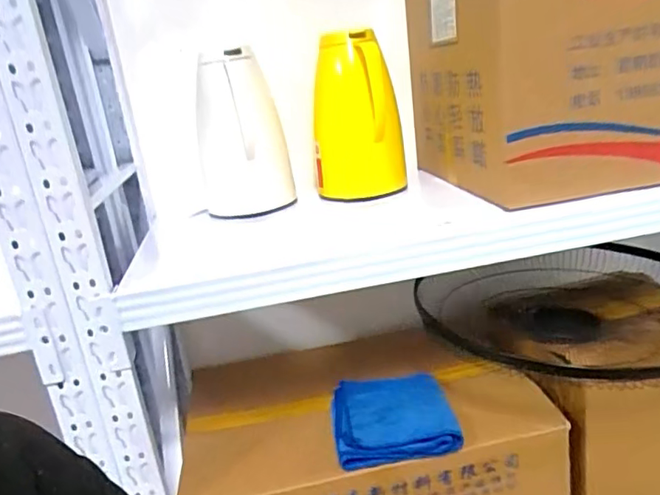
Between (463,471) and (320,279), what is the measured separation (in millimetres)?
378

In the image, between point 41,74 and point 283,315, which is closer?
point 41,74

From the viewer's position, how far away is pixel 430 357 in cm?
113.3

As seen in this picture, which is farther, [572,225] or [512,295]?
[512,295]

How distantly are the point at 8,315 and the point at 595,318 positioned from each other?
2.953 feet

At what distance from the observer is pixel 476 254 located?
73.1 cm

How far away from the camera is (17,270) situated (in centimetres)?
65.4

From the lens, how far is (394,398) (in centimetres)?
89.9

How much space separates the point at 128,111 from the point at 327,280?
55.9cm

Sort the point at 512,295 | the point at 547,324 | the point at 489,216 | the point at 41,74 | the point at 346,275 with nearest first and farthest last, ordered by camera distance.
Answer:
the point at 41,74
the point at 346,275
the point at 489,216
the point at 547,324
the point at 512,295

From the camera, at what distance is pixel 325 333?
1.198 m

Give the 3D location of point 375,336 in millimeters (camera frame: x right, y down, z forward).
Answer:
(94, 185, 1167)

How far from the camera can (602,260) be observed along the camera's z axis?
1.098 m

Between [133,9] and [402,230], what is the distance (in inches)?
28.47

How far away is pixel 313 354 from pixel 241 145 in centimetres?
50.9

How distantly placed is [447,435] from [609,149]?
17.90 inches

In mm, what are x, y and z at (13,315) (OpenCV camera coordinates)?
(-375, 80, 666)

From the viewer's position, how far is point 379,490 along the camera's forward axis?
0.818 m

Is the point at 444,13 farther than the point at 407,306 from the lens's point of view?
No

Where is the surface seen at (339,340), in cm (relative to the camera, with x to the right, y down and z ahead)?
(2.1, 19.7, 119.4)

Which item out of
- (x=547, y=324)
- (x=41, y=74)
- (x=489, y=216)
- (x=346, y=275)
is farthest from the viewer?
(x=547, y=324)

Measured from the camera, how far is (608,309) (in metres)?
0.990

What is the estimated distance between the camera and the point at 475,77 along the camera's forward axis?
759mm
